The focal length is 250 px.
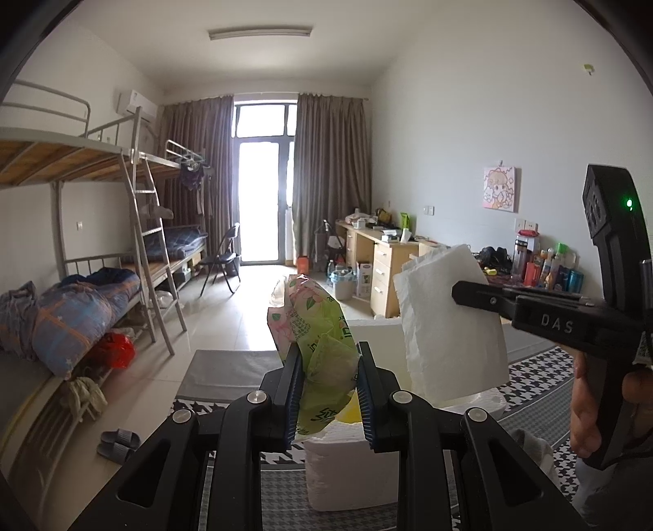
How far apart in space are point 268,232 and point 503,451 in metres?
3.940

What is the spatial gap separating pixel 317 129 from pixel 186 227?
2.416 metres

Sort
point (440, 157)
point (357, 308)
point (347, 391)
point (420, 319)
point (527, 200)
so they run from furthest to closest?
point (357, 308), point (440, 157), point (527, 200), point (420, 319), point (347, 391)

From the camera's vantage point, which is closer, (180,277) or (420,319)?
(420,319)

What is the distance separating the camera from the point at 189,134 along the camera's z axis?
9.375 feet

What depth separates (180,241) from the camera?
2.769m

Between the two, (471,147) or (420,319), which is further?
(471,147)

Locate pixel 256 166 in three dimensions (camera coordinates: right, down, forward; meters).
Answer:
(-1.098, -1.802, 3.419)

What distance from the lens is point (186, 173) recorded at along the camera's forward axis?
2.245 metres

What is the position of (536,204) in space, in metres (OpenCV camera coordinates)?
(1.202, -0.462, 1.032)

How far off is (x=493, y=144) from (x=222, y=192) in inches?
131.71

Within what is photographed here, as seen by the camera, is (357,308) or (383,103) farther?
(383,103)

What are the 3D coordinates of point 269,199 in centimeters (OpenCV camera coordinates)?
(-89.5, -129.5, 361.6)

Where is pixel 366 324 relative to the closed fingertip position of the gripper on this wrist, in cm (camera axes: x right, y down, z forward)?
(4.6, 1.4, 16.8)

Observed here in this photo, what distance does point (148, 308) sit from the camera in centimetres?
158.8

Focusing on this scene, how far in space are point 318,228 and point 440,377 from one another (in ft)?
10.847

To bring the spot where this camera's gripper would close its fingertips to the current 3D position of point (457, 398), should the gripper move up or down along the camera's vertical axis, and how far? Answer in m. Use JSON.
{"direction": "down", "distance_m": 0.048}

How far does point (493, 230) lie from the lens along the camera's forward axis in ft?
4.677

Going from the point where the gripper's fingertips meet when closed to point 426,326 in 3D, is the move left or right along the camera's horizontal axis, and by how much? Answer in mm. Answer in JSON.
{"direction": "right", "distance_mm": 75}

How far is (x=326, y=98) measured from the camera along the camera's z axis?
3.097 metres

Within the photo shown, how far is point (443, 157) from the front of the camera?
186.5cm

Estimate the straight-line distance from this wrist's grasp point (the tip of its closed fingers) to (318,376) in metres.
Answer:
0.029

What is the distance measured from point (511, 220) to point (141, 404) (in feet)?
8.186

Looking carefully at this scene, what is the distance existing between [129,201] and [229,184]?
2256 mm

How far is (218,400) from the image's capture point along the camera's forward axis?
0.360m

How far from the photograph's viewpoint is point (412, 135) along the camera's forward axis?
2.307 metres

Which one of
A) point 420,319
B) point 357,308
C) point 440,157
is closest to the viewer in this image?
point 420,319
